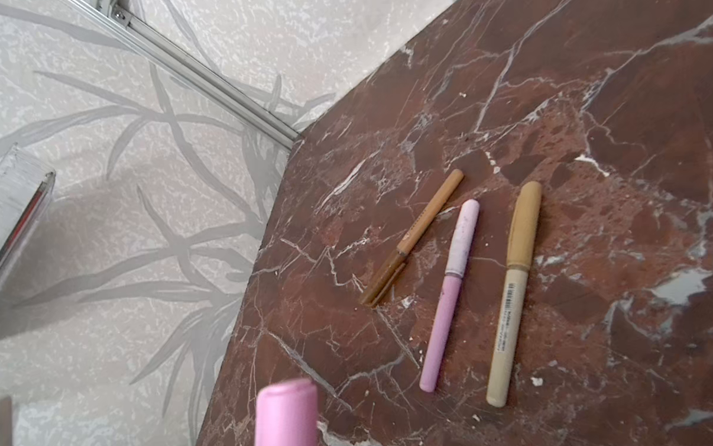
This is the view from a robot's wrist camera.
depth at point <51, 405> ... 47.8 centimetres
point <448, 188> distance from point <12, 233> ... 49.5 centimetres
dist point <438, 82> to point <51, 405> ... 64.2 centimetres
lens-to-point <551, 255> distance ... 27.5 centimetres
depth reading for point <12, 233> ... 41.7 centimetres
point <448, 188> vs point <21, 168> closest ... point <448, 188>
